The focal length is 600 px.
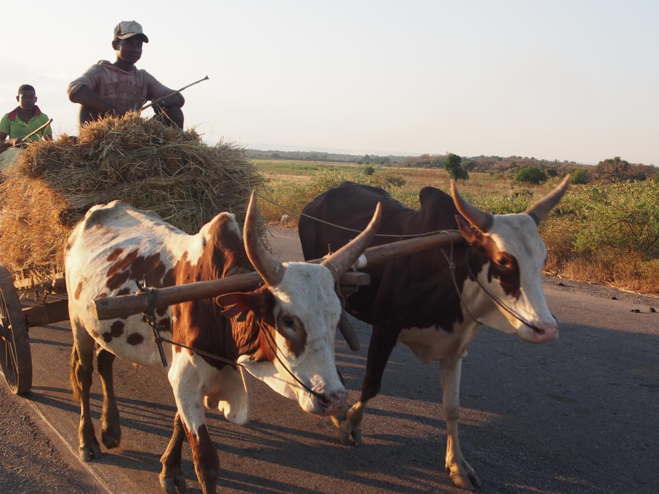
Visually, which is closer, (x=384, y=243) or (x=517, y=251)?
(x=517, y=251)

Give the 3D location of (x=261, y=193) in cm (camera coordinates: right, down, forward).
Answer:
(-68, -53, 606)

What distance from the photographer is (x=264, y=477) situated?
3.87 metres

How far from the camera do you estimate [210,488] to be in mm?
3168

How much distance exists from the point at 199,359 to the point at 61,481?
1.37 meters

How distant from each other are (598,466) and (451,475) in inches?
41.2

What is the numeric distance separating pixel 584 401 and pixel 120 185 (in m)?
4.24

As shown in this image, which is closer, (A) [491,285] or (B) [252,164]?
(A) [491,285]

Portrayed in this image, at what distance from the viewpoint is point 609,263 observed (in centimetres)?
1037

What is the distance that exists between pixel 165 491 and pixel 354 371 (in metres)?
2.62

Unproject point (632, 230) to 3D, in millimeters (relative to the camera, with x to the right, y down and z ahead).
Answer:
(5433, -288, 10823)

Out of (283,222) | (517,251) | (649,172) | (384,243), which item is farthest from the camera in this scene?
(649,172)

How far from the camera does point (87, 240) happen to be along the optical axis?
14.2ft

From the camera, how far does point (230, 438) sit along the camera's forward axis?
4.43 metres

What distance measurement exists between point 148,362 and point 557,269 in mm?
8950

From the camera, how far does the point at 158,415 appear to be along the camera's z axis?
187 inches

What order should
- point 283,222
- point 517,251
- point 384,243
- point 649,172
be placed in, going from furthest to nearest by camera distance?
point 649,172, point 283,222, point 384,243, point 517,251

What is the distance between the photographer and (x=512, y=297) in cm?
365

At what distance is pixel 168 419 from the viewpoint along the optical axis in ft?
15.4

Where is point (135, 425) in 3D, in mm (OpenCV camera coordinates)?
(-1487, 1371, 4595)

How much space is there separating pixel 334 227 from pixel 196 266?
2.24 meters

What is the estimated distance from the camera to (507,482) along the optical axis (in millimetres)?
3867

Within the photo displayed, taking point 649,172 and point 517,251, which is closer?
point 517,251
